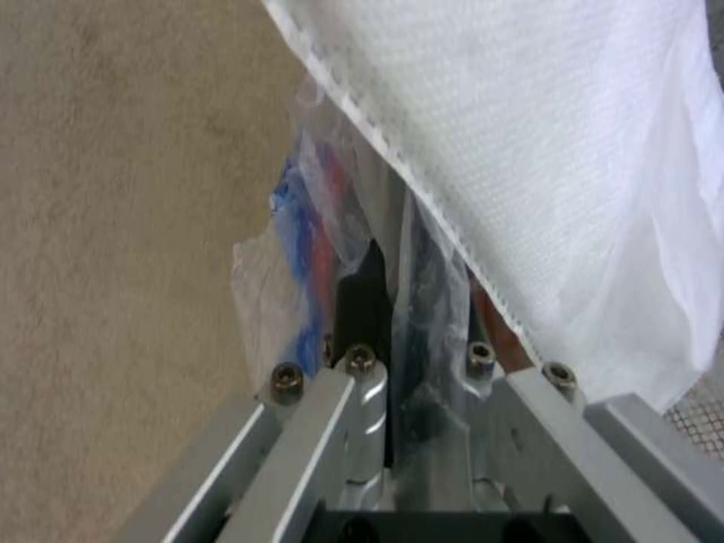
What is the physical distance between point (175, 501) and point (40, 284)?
0.44m

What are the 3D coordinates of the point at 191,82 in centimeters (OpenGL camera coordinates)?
(-20.0, 16.4, -42.6)

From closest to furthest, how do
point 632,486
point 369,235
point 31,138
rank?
point 632,486 → point 369,235 → point 31,138

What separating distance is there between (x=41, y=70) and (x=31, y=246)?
5.61 inches

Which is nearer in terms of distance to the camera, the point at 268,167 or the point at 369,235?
the point at 369,235

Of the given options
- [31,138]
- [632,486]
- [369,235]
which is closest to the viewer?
[632,486]

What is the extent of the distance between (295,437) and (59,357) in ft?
1.44

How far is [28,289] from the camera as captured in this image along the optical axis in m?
0.38

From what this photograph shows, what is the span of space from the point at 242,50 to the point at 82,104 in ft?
0.59

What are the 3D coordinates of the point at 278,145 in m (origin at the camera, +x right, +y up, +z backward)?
(-0.102, 0.113, -0.448)

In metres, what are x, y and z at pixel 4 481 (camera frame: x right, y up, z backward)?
(-0.362, -0.161, -0.367)

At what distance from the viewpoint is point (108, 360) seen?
0.40 meters

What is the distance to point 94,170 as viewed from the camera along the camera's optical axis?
398 millimetres

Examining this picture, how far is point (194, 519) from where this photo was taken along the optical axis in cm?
6.2

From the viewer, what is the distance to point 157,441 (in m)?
0.41

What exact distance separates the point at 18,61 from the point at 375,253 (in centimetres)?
47.8

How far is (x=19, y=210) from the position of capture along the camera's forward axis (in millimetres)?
379

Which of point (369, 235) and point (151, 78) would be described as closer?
point (369, 235)

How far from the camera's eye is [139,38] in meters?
0.41

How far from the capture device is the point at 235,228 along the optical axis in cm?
43.2

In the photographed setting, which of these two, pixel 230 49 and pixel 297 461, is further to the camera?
pixel 230 49

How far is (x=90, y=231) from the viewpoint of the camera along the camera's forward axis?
1.296 ft

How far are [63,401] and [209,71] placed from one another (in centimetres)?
31.6
